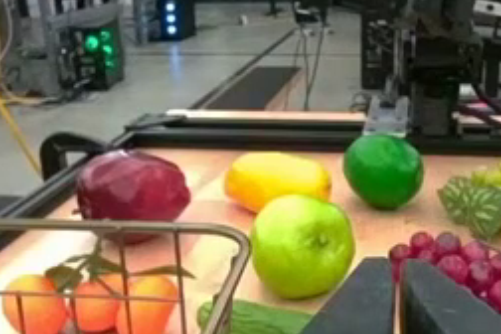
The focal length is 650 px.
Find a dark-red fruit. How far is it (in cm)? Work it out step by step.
Location: (132, 185)
Endpoints: (76, 184), (187, 187)
Size in the image = sqrt((187 - 76)**2 + (187 - 184)**2) = 111 px
Physical size ~ 8.8 cm
Distance = focal length * physical size / size in the image = 650 * 8.8 / 111 = 51.5 cm
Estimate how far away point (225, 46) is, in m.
6.004
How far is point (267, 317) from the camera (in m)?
0.376
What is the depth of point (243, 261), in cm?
24.7
